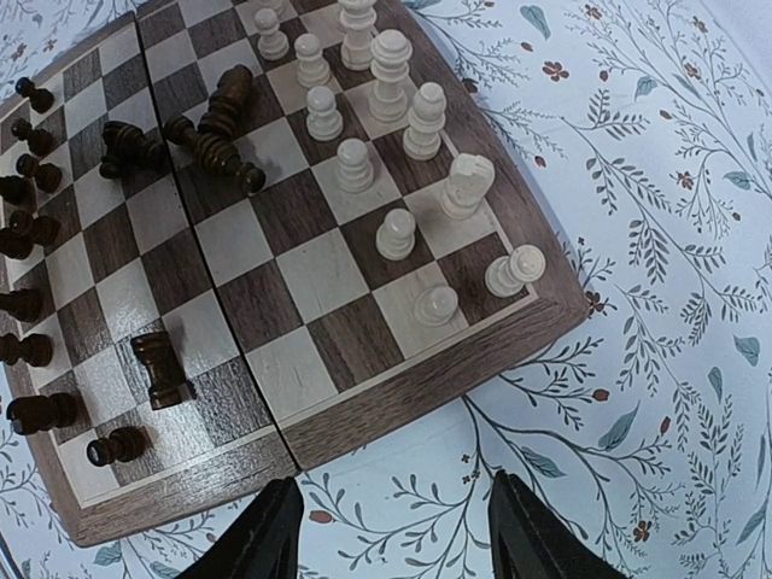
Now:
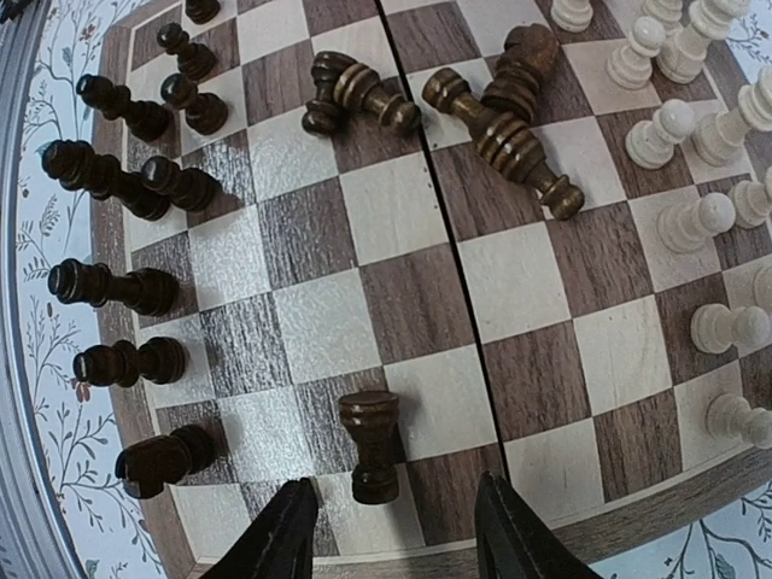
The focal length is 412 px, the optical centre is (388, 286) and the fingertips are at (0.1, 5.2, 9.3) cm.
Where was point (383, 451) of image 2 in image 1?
[161, 369]
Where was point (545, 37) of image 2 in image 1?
[240, 73]
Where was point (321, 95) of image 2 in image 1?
[109, 151]
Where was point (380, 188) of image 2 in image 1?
[149, 203]
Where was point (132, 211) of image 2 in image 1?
[8, 256]
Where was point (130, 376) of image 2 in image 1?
[13, 355]
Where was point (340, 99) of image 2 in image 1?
[118, 151]
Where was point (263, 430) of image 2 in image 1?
[102, 382]
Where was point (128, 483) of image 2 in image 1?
[14, 420]
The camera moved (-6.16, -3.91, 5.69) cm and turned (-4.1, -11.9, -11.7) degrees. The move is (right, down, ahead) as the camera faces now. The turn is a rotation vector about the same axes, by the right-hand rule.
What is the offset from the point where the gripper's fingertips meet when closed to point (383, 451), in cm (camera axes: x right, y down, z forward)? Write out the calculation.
In image 1: (161, 369)
Lens distortion: large, but it mostly cancels out here
Without the rotation = (161, 369) rotated by (4.1, 11.9, 11.7) degrees = (255, 298)
Disparity in y = 298 - 451 = -153 px
Pixels from centre = 298 - 286 = 12 px
Depth = (focal length * move down - pixels from centre * move ahead) / disparity = (412 * (-3.91) - 12 * 5.69) / (-153) = (-1610.92 - 68.28) / (-153) = -1679.2 / (-153) = 11.0 cm
Right of the camera: about -0.1 cm
Down from the camera: about 4.6 cm
From the fingertips = (right, down, depth) - fingertips = (-0.1, 4.6, 11.0) - (0.1, 5.2, 9.3) = (-0.2, -0.6, 1.7) cm
Would closing now pinch that exact spot? no
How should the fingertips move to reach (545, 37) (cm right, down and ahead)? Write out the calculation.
In image 1: (240, 73)
Lens distortion: too large to triangulate
Depth by eye: about 10.8 cm
Right of the camera: about 5.0 cm
Down from the camera: about -7.9 cm
From the fingertips = (right, down, depth) - fingertips = (5.0, -7.9, 10.8) - (0.1, 5.2, 9.3) = (4.9, -13.1, 1.5) cm
Would closing now pinch that exact spot? no
